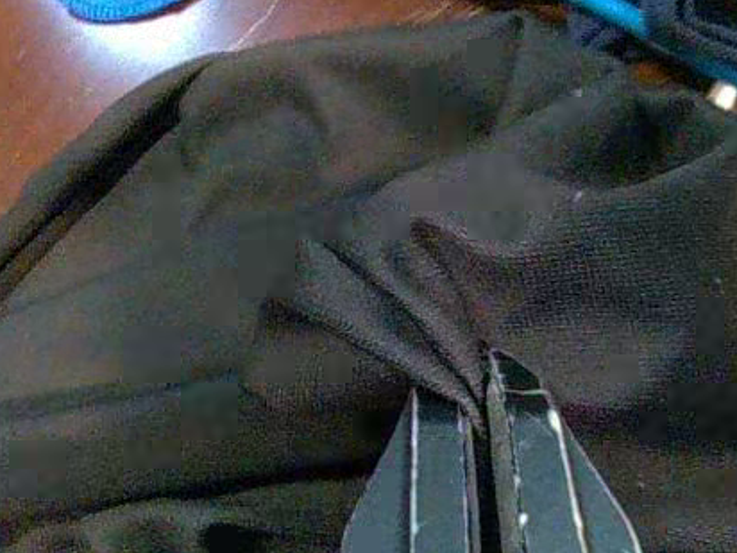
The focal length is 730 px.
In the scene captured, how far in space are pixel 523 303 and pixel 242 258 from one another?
3.04 inches

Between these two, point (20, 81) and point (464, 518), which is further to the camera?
point (20, 81)

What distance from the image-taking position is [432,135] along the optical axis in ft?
0.530

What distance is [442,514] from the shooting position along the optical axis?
69mm

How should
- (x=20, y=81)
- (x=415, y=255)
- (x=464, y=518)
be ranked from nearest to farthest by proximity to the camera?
(x=464, y=518) → (x=415, y=255) → (x=20, y=81)

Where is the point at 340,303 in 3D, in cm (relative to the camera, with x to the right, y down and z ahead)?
(-0.3, 0.4, 9.8)

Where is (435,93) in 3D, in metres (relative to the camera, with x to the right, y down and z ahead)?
(0.015, -0.040, 0.161)

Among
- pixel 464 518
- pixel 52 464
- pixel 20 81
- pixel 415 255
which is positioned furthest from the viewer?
pixel 20 81

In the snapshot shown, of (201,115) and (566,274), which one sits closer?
(566,274)

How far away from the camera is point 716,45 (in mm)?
173

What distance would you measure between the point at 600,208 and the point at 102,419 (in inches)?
3.85

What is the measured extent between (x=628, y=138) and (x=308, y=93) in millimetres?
75

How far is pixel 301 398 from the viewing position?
106mm

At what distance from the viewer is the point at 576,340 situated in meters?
0.106

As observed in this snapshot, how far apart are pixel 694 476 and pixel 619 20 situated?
0.125 m

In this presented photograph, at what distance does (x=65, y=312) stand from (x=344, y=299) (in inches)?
3.67

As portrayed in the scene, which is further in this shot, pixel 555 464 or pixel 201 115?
pixel 201 115

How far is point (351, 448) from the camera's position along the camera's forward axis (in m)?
0.116

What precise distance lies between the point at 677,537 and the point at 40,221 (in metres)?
0.162

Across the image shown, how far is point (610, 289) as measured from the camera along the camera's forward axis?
10.6 centimetres

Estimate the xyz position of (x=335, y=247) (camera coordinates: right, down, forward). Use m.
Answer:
(-0.004, -0.004, 0.105)

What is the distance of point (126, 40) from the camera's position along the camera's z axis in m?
0.279

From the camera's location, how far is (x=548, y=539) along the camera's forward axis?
2.59 inches
